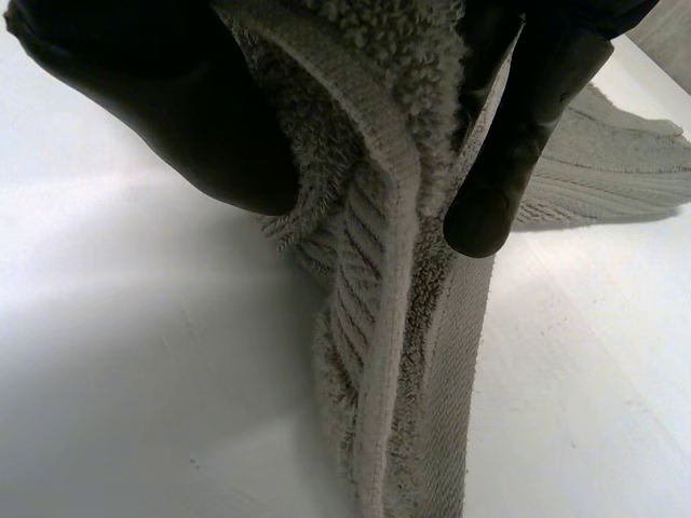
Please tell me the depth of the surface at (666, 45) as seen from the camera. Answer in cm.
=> 57.0 centimeters
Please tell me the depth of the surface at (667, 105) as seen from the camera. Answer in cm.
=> 51.0 centimeters
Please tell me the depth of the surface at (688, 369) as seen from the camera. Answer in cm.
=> 23.0 centimeters
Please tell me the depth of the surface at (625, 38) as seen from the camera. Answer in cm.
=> 59.5 centimeters
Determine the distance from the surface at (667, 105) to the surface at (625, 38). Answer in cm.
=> 15.1 centimeters
